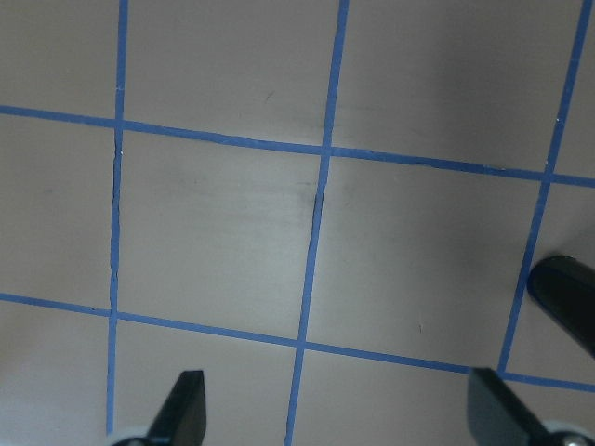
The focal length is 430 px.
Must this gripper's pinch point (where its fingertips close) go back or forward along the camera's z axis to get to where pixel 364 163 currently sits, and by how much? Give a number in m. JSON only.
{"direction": "forward", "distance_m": 0.320}

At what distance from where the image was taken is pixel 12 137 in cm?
51.4

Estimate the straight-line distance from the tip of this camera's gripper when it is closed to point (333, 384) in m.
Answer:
0.41

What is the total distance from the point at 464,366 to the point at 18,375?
1.920 feet

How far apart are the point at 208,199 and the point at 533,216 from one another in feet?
1.21

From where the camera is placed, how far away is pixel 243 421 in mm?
561

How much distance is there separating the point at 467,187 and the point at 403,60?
15.4cm

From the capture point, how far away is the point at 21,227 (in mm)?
536

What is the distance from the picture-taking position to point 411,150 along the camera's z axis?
1.552 feet

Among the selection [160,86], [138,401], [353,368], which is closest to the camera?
[160,86]

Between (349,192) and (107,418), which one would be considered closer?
(349,192)

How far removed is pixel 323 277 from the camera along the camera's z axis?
51.2 centimetres

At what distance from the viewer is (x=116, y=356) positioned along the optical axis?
0.56 metres

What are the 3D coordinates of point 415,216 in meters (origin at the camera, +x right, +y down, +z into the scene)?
(0.129, -0.006, 0.487)

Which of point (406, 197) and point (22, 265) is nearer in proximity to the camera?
point (406, 197)

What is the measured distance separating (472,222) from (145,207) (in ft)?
1.25

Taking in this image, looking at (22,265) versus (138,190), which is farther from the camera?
(22,265)

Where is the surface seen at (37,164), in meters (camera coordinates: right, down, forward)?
(-0.318, -0.069, 0.517)

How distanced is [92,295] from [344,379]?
33.5 cm

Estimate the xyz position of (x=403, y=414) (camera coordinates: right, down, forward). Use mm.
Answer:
(128, 241, 537)

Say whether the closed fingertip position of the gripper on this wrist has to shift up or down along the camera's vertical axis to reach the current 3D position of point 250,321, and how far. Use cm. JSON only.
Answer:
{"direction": "down", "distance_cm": 6.5}

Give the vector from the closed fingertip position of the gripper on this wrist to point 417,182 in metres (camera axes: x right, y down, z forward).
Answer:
(0.118, -0.103, 0.319)

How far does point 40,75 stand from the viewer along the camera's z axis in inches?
19.50

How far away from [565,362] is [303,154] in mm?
393

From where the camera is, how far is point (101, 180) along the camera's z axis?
0.51 m

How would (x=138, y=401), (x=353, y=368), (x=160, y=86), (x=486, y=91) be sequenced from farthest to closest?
(x=138, y=401) > (x=353, y=368) > (x=160, y=86) > (x=486, y=91)

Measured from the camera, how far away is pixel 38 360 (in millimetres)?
573
